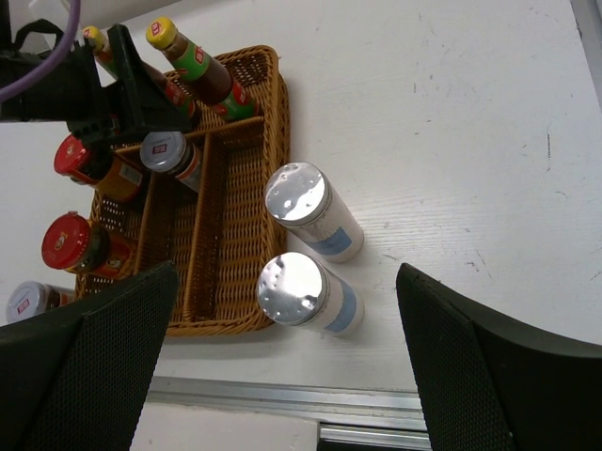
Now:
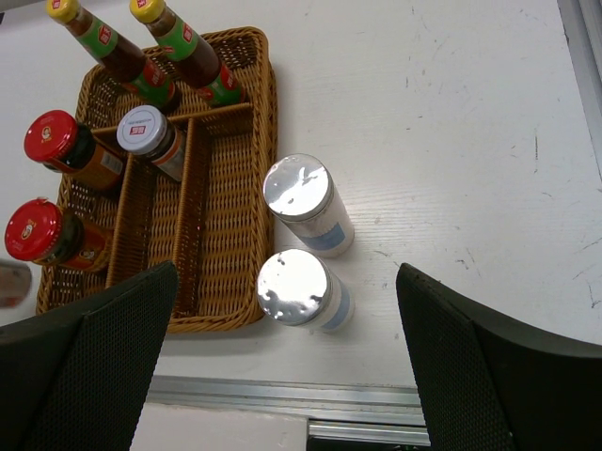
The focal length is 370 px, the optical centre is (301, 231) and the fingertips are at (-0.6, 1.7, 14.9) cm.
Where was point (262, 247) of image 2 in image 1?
[272, 253]
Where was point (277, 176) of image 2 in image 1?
[278, 183]
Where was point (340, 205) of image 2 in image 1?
[343, 210]
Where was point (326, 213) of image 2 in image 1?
[326, 218]
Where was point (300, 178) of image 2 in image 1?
[298, 185]
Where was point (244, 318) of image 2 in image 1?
[254, 321]
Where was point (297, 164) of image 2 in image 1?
[296, 172]
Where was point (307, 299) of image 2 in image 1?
[302, 299]
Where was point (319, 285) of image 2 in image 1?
[314, 285]
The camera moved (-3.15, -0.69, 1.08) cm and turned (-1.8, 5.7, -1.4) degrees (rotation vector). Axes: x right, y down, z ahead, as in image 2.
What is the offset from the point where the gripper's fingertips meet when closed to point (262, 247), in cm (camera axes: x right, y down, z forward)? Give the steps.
Match in image 1: (272, 253)
Lens distortion: small
Without the rotation = (272, 253) rotated by (1.8, -5.7, 1.4) degrees = (234, 240)
Shift in x = 234 - 262 = -28 px
Pixels from centre = 234 - 301 = -67 px
Depth = (focal length * move right - pixels from centre * move ahead) / shift = (370 * (-3.15) - (-67) * 1.08) / (-28) = (-1165.5 - (-72.36)) / (-28) = -1093.14 / (-28) = 39.0 cm
Right of the camera = (x - centre x) * depth / focal length = (262 - 301) * 39.0 / 370 = -4.1 cm
Down from the camera = (y - centre y) * depth / focal length = (247 - 231) * 39.0 / 370 = 1.7 cm
Offset = (right, down, depth) - fingertips = (-4.1, 1.7, 39.0) - (-0.6, 1.7, 14.9) = (-3.5, 0.0, 24.1) cm
Would closing now pinch that exact spot? no
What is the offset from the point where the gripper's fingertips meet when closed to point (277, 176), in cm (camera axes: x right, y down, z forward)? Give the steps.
Match in image 1: (278, 183)
Lens distortion: small
Without the rotation = (278, 183) rotated by (1.8, -5.7, 1.4) degrees = (242, 170)
Shift in x = 242 - 277 = -35 px
Pixels from centre = 242 - 301 = -59 px
Depth = (focal length * move right - pixels from centre * move ahead) / shift = (370 * (-3.15) - (-59) * 1.08) / (-35) = (-1165.5 - (-63.72)) / (-35) = -1101.78 / (-35) = 31.5 cm
Right of the camera = (x - centre x) * depth / focal length = (277 - 301) * 31.5 / 370 = -2.0 cm
Down from the camera = (y - centre y) * depth / focal length = (176 - 231) * 31.5 / 370 = -4.7 cm
Offset = (right, down, depth) - fingertips = (-2.0, -4.7, 31.5) - (-0.6, 1.7, 14.9) = (-1.4, -6.4, 16.6) cm
Would closing now pinch that exact spot? no
